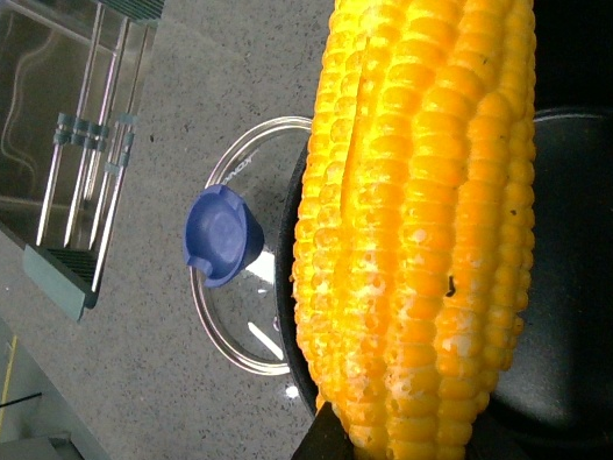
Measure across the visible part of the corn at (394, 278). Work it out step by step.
Actual span ≈ 4.5 cm
Edge pixels: (293, 277), (528, 280)
Span in pixels = √((528 − 293)² + (280 − 277)²) = 235 px
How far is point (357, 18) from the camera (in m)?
0.09
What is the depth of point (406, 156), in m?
0.08
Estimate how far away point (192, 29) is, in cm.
40.3
